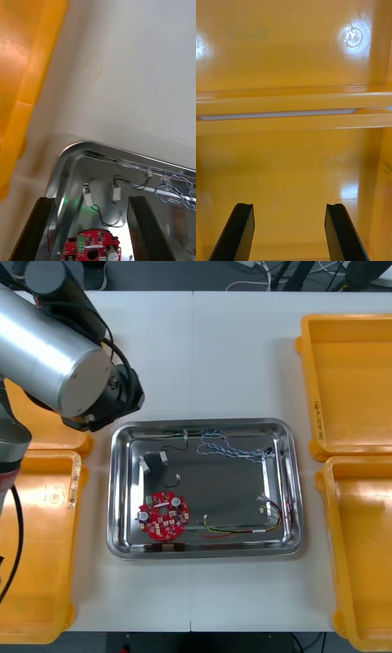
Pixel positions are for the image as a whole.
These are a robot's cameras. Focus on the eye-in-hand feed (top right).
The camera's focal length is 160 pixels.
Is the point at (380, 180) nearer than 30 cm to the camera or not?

Yes

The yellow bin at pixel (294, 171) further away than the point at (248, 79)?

Yes

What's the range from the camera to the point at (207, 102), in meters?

Its depth is about 0.152 m.

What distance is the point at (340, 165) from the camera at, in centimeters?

I'd estimate 24.3 cm.

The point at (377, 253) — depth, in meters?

It's 0.261 m away.

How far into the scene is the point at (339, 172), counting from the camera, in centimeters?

Approximately 24.7 cm.

